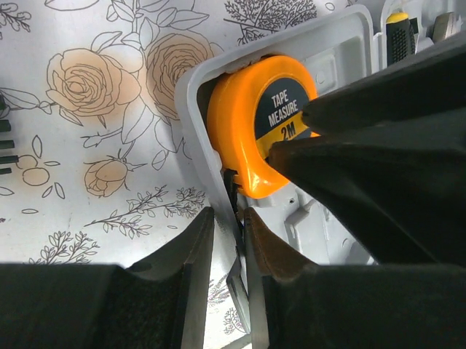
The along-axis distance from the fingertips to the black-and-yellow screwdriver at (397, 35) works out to 8.7 centimetres.
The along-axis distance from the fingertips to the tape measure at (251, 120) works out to 0.8 centimetres.
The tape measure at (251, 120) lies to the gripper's right.
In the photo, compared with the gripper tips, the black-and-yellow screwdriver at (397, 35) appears higher.
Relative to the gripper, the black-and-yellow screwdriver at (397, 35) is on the right.
